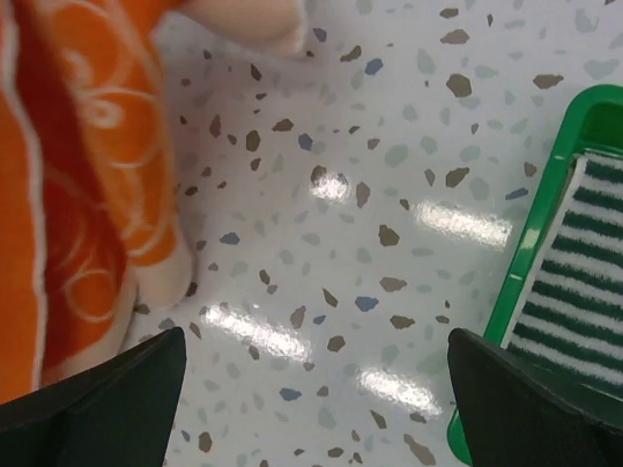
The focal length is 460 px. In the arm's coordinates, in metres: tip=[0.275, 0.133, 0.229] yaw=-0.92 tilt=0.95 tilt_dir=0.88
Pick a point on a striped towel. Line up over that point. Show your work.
Striped towel: pixel (596, 314)
Spot straight below the gripper: (404, 316)
Error right in the picture ≈ 0.129 m
Error up in the picture ≈ 0.002 m
Picture right, in the arm's axes = (cos(yaw), sin(yaw)) = (cos(-0.92), sin(-0.92)) = (0.606, -0.796)
Picture up, in the arm's axes = (-sin(yaw), cos(yaw)) = (0.796, 0.606)
Move = error right · picture right + error up · picture up = 0.129 · (0.606, -0.796) + 0.002 · (0.796, 0.606) = (0.080, -0.101) m
Goal = tip + move = (0.275, 0.133) + (0.080, -0.101) = (0.355, 0.032) m
Distance to move = √(0.080² + (-0.101)²) = 0.129 m
Lined up to begin with (within 0.02 m)? 0.129 ≥ 0.02, so no
